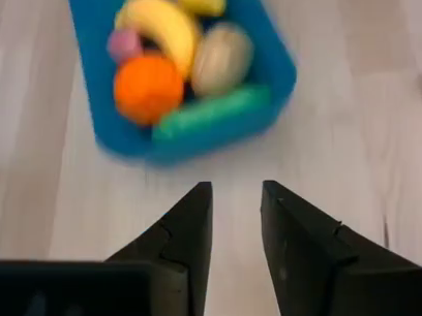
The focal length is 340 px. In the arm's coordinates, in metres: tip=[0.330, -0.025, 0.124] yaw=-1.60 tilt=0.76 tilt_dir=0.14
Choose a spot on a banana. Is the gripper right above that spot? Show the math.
Banana: pixel (158, 21)
Where the gripper would land: (244, 241)
Gap right in the image ≈ -0.056 m
Gap up in the image ≈ 0.158 m
Image right, in the arm's axes = (cos(yaw), sin(yaw)) = (cos(-1.60), sin(-1.60)) = (-0.029, -1.000)
Image up, in the arm's axes = (-sin(yaw), cos(yaw)) = (1.000, -0.029)
Move = gap right * image right + gap up * image up = -0.056 * (-0.029, -1.000) + 0.158 * (1.000, -0.029) = (0.160, 0.051) m
Target = tip + move = (0.330, -0.025) + (0.160, 0.051) = (0.490, 0.026) m
Length of the move = sqrt(0.160^2 + 0.051^2) = 0.168 m
Lined up (within 0.02 m)? 0.168 >= 0.02, so no
